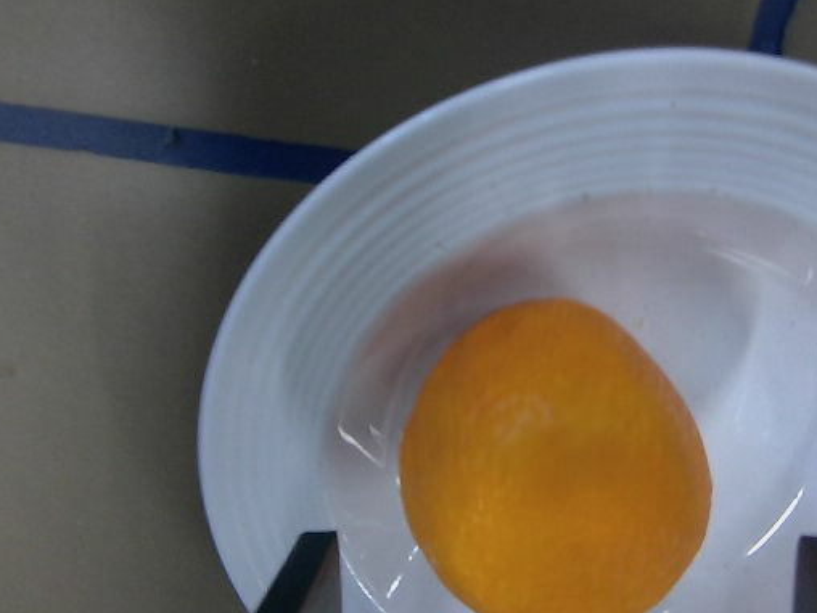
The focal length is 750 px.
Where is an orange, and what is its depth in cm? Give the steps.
Position in the image: (555, 477)
Edge pixels: (451, 347), (652, 606)
Span in pixels = sqrt((652 - 451)^2 + (606 - 347)^2) = 328 px
True span: about 7.6 cm
Depth = focal length * true span / span in pixels = 750 * 7.6 / 328 = 17.4 cm
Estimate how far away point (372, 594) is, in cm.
22.7
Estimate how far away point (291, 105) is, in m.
0.186
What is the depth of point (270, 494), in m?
0.205
